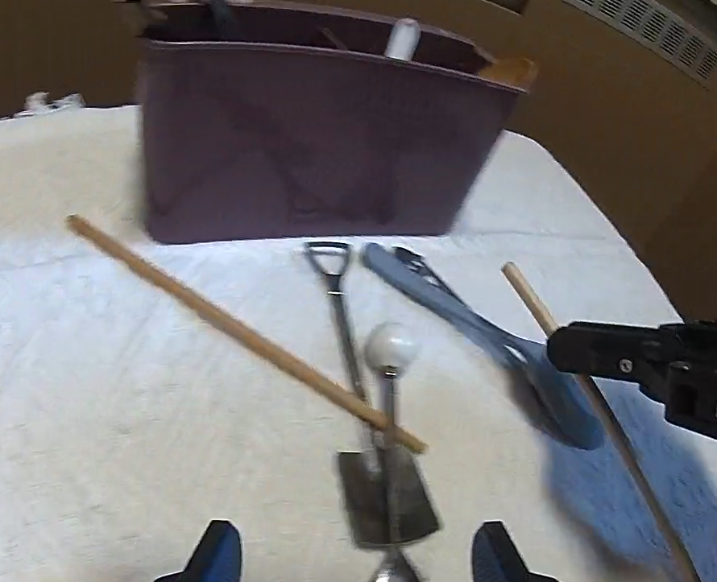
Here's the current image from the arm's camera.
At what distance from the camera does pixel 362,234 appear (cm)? It's 27.3 cm away.
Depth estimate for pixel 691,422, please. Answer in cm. It's about 10.8 cm away.
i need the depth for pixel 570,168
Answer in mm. Depth: 776 mm.
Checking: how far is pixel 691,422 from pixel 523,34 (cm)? roughly 69.6 cm
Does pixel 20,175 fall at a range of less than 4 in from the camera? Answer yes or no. No.
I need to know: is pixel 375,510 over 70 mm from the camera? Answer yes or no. Yes.
